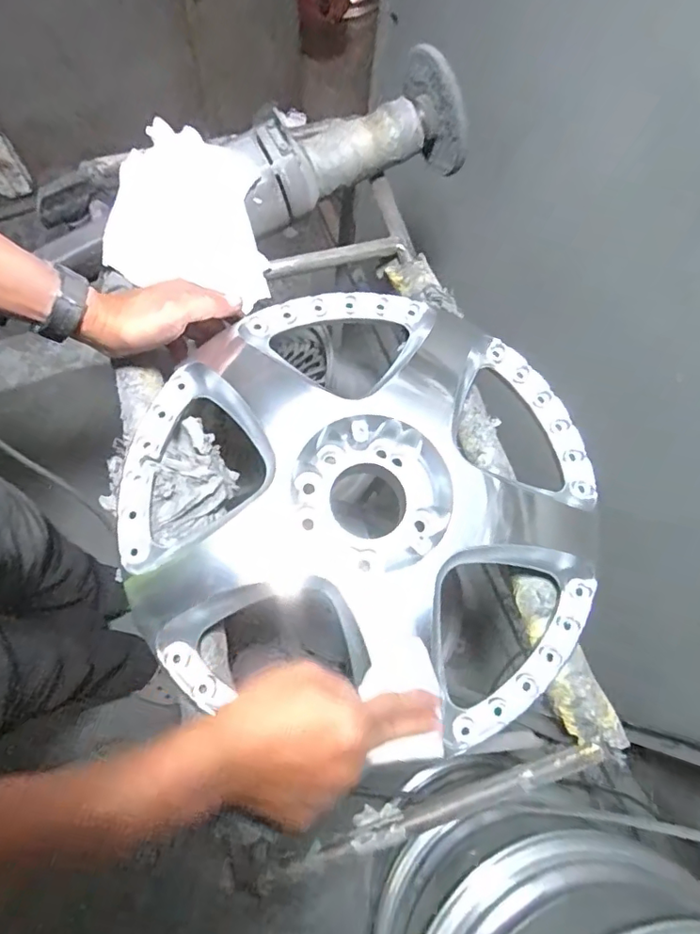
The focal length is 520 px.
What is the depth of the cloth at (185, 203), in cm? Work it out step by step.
Opposite edges: (154, 118), (246, 314)
True size ≈ 22.5 cm
Apparent size = √((246 - 154)² + (314 - 118)²) = 217 px
Depth = focal length × true size / apparent size = 520 × 22.5 / 217 = 53.9 cm
